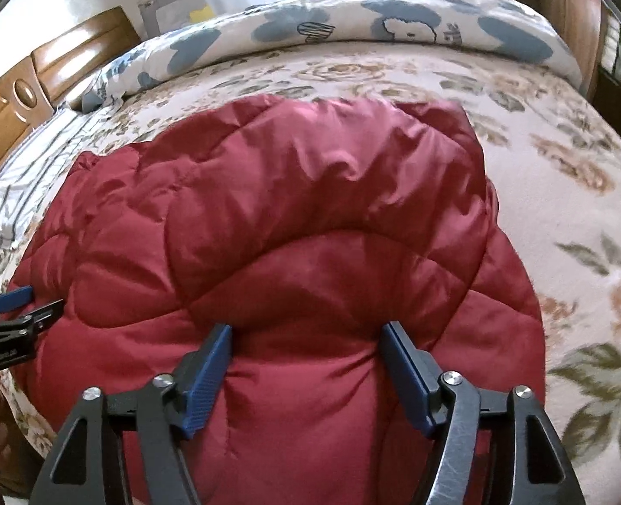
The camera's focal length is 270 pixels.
**Question:** i need the depth for the spot at (383,423)
A) 53 mm
B) 33 mm
C) 87 mm
**Answer:** C

**Question:** How far off is the spot at (386,60) from whoever took this picture?
A) 684 mm
B) 462 mm
C) 1012 mm
**Answer:** B

**Question:** Find the depth of the spot at (383,397).
A) 93 mm
B) 48 mm
C) 12 mm
D) 24 mm
**Answer:** A

**Question:** How far back from the lens is the spot at (381,280)?
A) 221 mm
B) 57 mm
C) 113 mm
**Answer:** C

**Question:** I need to know if the spot at (382,201) is closer than 60 mm to the camera.
A) No
B) Yes
**Answer:** A

**Question:** I'm wondering how far the spot at (428,374) is from the spot at (383,423).
A) 98 mm
B) 55 mm
C) 31 mm
D) 17 mm
**Answer:** C

**Question:** If I'm looking through this camera, how far away is the spot at (428,374)?
A) 145 mm
B) 39 mm
C) 20 mm
D) 75 mm
**Answer:** D

**Question:** Now find how far the spot at (242,381) is from the spot at (381,280).
A) 73 mm
B) 40 mm
**Answer:** A

